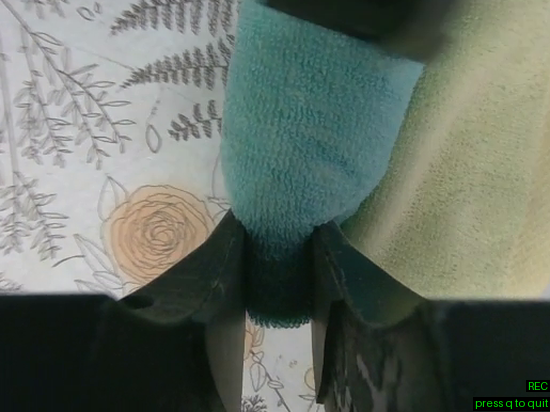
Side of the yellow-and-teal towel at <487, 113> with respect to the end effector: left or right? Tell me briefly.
Hmm, right.
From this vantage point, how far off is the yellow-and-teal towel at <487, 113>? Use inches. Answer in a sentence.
Its depth is about 5.5 in.
